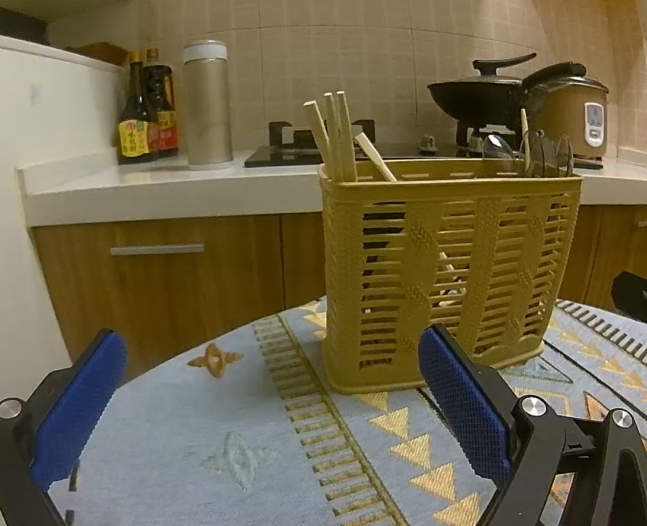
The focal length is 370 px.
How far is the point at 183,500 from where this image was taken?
15.7cm

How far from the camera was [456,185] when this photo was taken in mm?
188

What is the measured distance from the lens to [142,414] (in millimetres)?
214

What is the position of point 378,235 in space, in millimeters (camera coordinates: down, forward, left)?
(-15, 198, -30)

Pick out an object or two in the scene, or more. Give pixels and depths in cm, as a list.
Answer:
- yellow slotted utensil basket [445, 276]: 21.2 cm
- light blue cloth [214, 460]: 18.6 cm
- white counter [154, 187]: 42.8 cm

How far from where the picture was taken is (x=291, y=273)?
506 millimetres

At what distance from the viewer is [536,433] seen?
6.3 cm

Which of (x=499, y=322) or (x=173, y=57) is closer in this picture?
(x=499, y=322)

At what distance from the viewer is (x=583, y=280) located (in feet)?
1.933

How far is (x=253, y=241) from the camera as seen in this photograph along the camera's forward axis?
47.8 centimetres

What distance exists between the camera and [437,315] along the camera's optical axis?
0.739ft

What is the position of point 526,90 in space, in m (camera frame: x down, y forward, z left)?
(-0.336, 0.606, -0.432)

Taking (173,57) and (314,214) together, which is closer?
(314,214)

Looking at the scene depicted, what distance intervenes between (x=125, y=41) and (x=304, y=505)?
113.3 centimetres

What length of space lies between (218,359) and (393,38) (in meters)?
1.007

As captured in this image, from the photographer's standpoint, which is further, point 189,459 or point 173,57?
point 173,57

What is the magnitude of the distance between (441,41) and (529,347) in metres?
1.006

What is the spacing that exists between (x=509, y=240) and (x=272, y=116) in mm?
886
